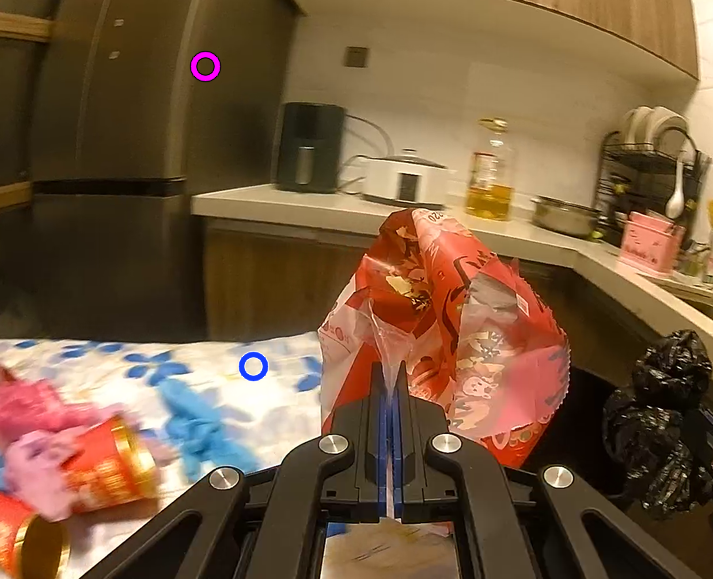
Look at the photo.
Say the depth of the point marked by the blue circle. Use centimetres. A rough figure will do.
approximately 47 cm
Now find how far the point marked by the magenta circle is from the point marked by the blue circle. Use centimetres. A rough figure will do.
approximately 75 cm
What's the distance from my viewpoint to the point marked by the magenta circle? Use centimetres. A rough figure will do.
approximately 71 cm
